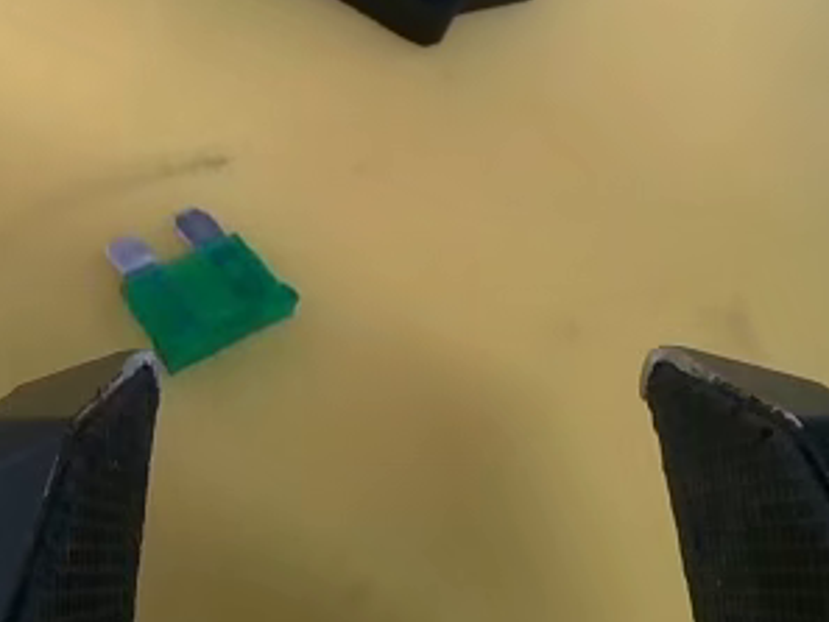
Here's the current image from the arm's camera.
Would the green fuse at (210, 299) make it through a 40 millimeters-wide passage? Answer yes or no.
yes
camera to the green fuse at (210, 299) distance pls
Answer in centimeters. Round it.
13 centimeters
